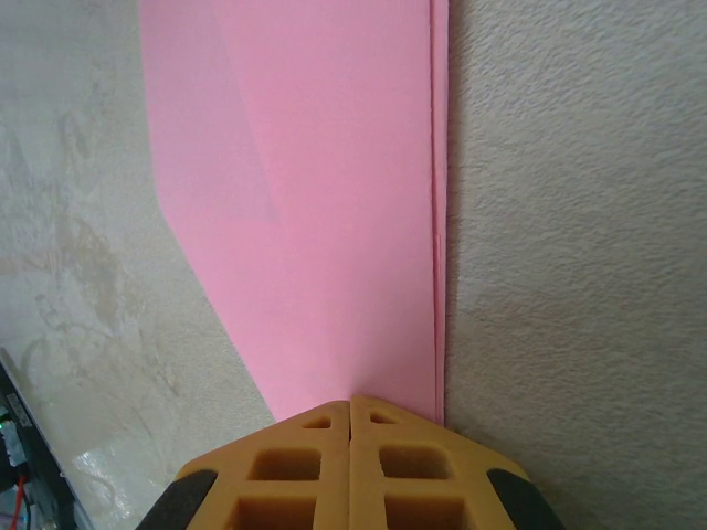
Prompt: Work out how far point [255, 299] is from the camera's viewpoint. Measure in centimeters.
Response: 11.1 centimeters

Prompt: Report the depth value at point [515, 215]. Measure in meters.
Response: 0.064 meters

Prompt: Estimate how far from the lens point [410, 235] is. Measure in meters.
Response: 0.075 meters

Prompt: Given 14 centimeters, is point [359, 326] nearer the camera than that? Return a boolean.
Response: true

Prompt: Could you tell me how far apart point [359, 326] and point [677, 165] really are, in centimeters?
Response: 5.8 centimeters

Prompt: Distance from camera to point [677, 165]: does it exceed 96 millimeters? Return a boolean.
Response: false

